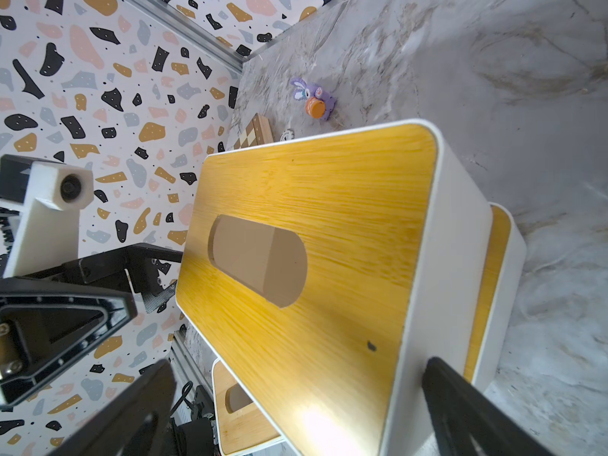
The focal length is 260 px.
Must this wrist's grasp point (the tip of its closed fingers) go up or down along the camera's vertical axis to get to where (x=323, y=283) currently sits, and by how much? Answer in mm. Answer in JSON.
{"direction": "up", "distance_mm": 29}

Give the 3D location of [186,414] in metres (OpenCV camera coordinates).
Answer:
(-0.242, 0.358, 0.520)

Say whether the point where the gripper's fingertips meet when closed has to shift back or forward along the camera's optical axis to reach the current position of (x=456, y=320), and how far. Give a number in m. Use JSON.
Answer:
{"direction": "forward", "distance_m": 0.019}

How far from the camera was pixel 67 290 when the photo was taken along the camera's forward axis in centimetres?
14.5

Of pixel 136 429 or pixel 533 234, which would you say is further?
pixel 533 234

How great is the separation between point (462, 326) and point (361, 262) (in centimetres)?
7.0

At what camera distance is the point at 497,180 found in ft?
0.754

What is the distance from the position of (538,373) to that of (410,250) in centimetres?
20.2

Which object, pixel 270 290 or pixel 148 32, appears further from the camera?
pixel 148 32

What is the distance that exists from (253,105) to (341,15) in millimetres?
254

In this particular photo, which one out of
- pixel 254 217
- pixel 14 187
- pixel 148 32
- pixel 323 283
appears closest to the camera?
pixel 323 283

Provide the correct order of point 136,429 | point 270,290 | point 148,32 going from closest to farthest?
point 136,429 → point 270,290 → point 148,32

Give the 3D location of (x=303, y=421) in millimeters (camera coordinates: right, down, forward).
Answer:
(0, 72, 102)

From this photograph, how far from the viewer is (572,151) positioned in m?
0.199

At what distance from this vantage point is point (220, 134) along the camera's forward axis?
72.0 cm

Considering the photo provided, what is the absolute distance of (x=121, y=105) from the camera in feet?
1.868

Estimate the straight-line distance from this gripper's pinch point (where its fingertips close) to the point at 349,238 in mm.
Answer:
50

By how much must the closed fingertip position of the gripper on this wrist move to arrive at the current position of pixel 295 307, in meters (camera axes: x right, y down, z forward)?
(-0.002, -0.017, 0.018)

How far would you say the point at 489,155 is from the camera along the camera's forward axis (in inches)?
9.36

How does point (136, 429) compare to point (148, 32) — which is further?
point (148, 32)

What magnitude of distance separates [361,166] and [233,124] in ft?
2.076

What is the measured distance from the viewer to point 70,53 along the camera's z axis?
504 mm

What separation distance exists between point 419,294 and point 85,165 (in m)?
0.710

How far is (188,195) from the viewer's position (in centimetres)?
69.1

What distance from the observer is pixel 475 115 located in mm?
252

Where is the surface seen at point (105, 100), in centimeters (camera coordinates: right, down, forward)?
(-43.5, -26.0, 55.0)

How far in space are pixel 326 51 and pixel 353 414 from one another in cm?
48.3
